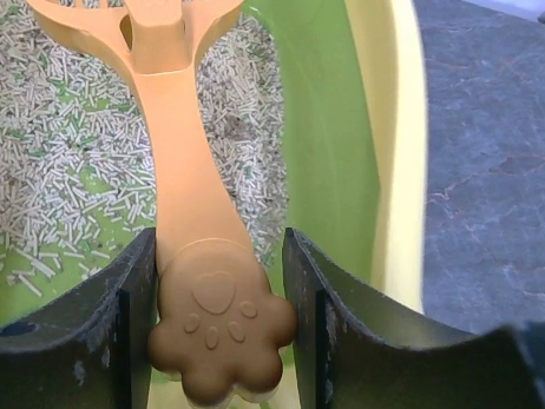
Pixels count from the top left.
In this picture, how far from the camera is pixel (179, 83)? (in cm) 15.7 cm
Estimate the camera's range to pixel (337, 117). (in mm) 270 mm
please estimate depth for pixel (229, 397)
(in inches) 4.4 in
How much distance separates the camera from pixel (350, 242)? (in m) 0.241 m
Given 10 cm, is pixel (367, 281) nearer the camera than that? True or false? false
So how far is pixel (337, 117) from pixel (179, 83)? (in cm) 13.3 cm
